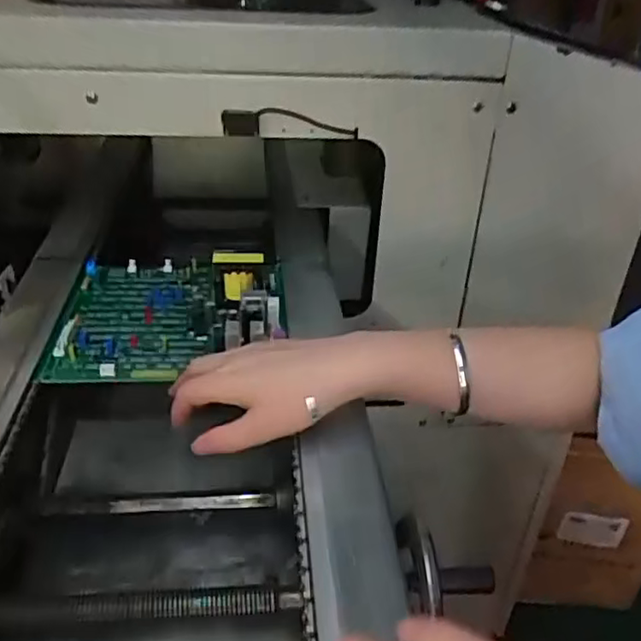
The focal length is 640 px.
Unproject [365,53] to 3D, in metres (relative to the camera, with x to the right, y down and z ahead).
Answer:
(0.035, -0.210, 0.506)

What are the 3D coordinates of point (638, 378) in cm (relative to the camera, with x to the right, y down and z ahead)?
(17.7, 3.2, 35.8)

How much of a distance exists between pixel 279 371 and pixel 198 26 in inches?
11.16

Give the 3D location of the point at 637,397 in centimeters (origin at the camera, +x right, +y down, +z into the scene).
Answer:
(17.4, 4.3, 35.3)

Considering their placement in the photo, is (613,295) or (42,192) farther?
(42,192)

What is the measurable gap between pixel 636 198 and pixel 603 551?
2.237 ft

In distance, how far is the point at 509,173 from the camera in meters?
0.620

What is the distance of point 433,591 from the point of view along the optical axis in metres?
0.404

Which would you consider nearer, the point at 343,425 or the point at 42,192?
the point at 343,425

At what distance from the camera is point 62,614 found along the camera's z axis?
39.8 centimetres

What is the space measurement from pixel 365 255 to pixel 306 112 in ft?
0.846

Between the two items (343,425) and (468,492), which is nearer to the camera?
(343,425)

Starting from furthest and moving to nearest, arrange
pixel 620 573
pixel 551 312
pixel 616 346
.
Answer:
pixel 620 573
pixel 551 312
pixel 616 346

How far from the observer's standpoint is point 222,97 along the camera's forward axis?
54.7 cm

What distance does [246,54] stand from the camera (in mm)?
498

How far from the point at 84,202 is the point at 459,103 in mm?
594

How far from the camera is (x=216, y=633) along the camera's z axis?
420 mm

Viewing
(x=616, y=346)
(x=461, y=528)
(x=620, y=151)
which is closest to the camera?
(x=616, y=346)

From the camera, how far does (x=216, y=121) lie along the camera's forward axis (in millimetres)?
532

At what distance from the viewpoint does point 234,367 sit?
0.411 m

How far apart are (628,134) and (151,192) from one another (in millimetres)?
602

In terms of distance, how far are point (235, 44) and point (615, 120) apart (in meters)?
0.357

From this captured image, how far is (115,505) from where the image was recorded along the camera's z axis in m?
0.462
